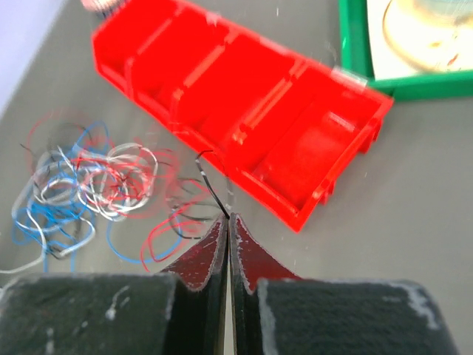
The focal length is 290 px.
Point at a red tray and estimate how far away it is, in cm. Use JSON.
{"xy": [284, 120], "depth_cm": 40.1}
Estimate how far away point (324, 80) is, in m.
0.364
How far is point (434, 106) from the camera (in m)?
0.383
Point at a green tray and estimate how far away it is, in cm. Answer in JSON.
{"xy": [455, 84], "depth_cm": 34.5}
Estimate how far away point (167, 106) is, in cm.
50.1
